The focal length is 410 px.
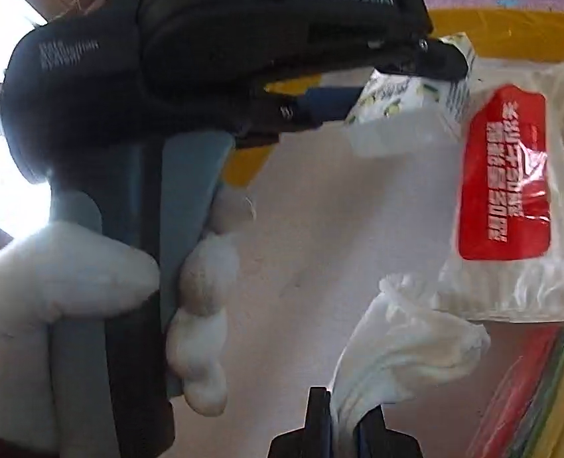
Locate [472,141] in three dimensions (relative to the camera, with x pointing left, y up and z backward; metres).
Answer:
(-0.077, 0.038, -0.153)

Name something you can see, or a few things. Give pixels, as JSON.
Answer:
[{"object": "white cloth", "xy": [409, 346]}]

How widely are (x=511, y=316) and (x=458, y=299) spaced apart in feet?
0.074

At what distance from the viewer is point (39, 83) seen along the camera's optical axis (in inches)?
3.01

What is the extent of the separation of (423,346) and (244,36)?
0.098 m

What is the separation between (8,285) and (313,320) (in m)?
0.137

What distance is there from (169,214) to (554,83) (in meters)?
0.154

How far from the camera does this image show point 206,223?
11.9cm

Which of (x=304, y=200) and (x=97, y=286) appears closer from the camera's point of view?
(x=97, y=286)

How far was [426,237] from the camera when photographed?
0.176 m

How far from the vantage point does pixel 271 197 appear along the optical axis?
253mm

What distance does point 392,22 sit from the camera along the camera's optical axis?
0.103 m

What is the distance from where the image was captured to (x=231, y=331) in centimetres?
21.1

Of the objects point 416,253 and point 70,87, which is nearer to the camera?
point 70,87

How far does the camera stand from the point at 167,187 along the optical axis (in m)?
0.106

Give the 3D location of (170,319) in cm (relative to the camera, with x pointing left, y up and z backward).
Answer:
(3.2, -2.5, -11.2)

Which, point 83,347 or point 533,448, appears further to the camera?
point 83,347

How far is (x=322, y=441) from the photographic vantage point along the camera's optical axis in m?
0.085
